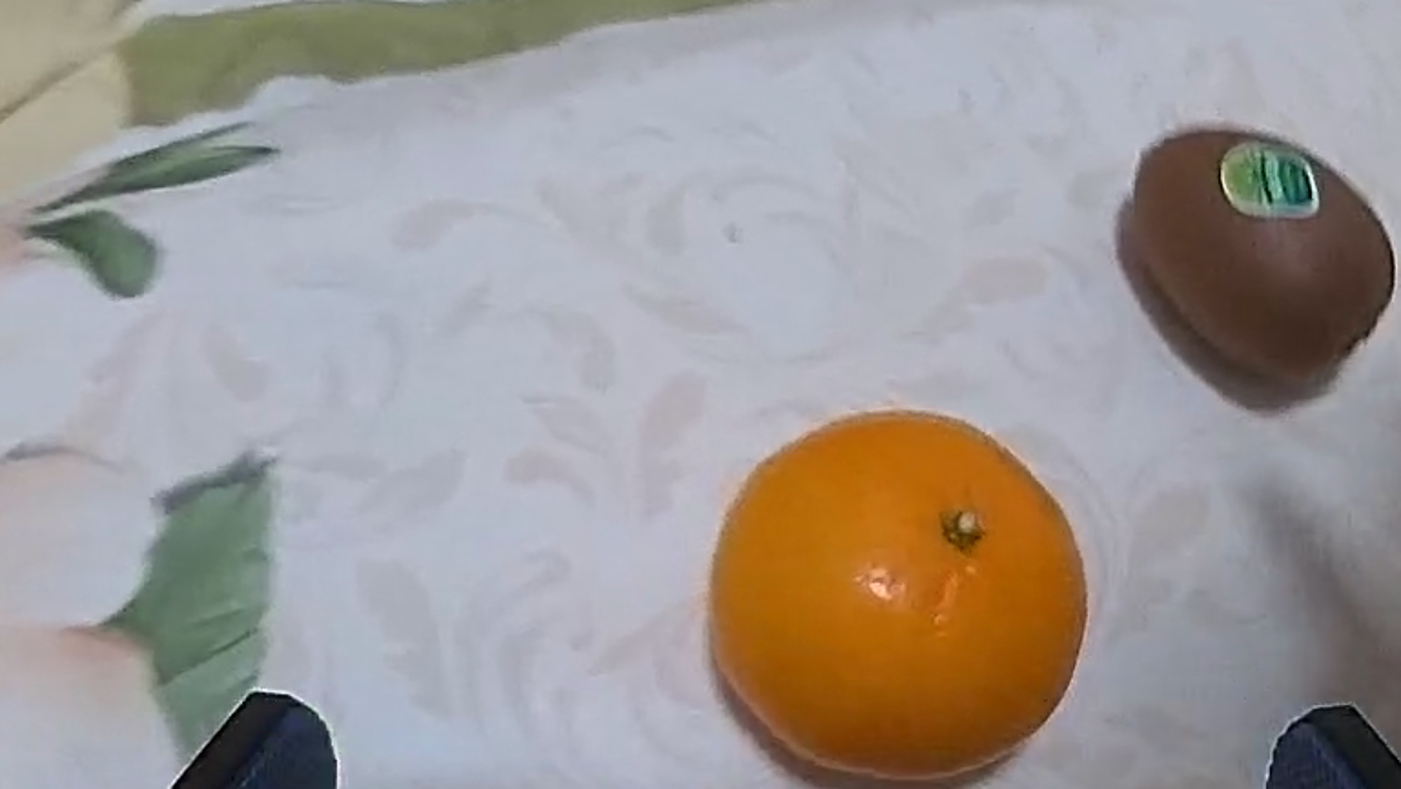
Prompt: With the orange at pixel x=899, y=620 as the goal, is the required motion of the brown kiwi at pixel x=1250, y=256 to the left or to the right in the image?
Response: left

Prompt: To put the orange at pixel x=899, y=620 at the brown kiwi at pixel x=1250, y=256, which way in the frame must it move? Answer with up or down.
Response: up

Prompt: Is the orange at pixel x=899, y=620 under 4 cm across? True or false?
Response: false

